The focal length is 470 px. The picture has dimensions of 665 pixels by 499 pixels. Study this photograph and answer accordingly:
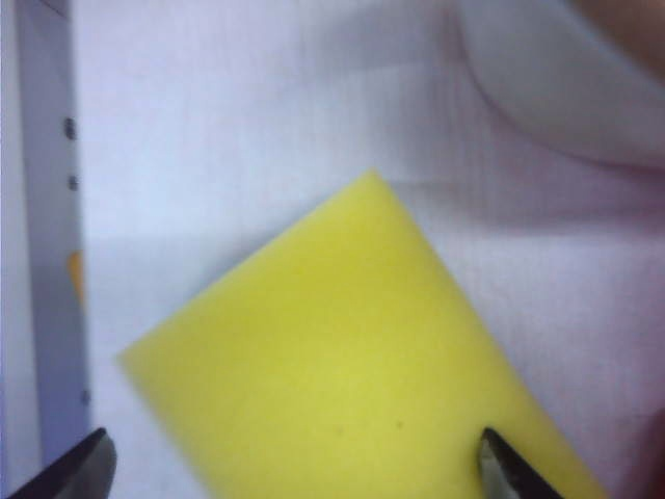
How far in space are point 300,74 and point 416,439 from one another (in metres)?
0.095

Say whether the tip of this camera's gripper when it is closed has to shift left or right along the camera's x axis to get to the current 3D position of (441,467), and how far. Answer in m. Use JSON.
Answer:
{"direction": "right", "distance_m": 0.030}

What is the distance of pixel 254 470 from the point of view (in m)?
0.099

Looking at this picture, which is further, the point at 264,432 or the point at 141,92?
the point at 141,92

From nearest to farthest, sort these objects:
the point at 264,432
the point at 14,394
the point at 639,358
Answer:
the point at 264,432, the point at 639,358, the point at 14,394

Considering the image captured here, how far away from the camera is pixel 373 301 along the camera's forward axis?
0.097 m

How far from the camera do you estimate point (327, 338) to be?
9.8 centimetres

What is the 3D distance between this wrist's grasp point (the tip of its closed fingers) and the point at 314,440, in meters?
0.005

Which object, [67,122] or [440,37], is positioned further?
[67,122]

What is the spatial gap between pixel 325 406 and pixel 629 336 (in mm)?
82

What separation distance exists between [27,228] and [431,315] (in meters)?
0.233

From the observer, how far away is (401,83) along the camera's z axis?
126 millimetres

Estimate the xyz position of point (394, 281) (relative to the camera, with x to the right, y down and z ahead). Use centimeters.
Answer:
(1.2, 0.7, 9.7)

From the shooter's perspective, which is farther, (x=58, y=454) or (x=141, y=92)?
(x=58, y=454)

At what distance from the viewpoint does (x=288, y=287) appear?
0.099 m

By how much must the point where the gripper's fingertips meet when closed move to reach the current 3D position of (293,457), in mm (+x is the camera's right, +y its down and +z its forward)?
(0, 6, 3)

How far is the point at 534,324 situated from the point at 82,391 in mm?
264

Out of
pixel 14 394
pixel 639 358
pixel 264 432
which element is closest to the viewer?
pixel 264 432

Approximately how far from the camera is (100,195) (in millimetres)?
133

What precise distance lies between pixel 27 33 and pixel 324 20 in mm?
206

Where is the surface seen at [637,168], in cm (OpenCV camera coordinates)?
(7.6, -2.0, 12.1)

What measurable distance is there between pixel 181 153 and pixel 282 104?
31 mm

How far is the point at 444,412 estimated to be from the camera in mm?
96

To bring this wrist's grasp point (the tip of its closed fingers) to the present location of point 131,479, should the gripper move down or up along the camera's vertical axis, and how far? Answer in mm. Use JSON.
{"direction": "down", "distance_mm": 28}

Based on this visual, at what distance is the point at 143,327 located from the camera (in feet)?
0.433

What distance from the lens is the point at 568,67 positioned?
0.065 meters

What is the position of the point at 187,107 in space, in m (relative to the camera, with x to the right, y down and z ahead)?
(-0.042, -0.039, 0.130)
